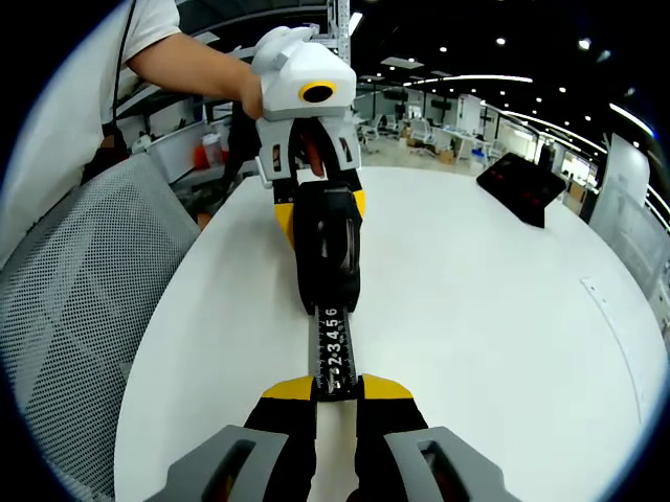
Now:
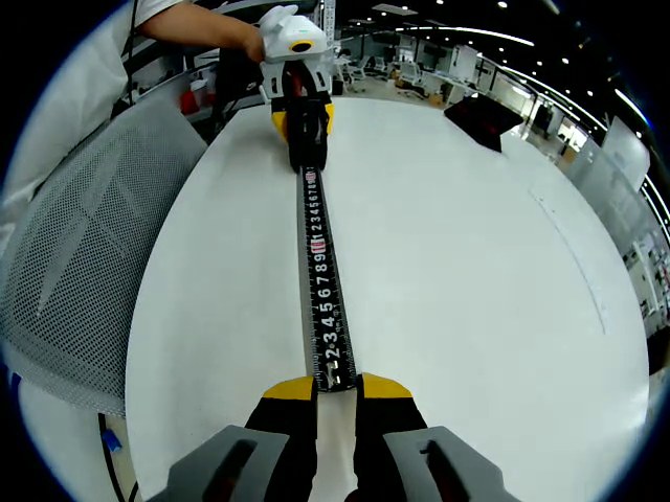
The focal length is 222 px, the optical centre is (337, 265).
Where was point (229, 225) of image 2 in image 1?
[212, 401]
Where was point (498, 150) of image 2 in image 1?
[542, 225]
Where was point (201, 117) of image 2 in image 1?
[212, 177]
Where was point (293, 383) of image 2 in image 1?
on the gripper
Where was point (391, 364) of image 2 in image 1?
out of view
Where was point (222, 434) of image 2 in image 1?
on the gripper
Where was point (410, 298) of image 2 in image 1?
out of view
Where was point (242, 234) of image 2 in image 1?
hidden
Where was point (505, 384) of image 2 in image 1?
out of view
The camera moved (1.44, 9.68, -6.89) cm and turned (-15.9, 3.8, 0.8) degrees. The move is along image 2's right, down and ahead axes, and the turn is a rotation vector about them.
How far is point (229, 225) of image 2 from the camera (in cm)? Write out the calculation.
In image 1: (212, 401)
Lens distortion: too large to triangulate
Estimated depth ≈ 19.2 cm
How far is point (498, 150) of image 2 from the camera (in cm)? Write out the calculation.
In image 1: (542, 225)
Lens distortion: too large to triangulate
Estimated depth ≈ 35.0 cm
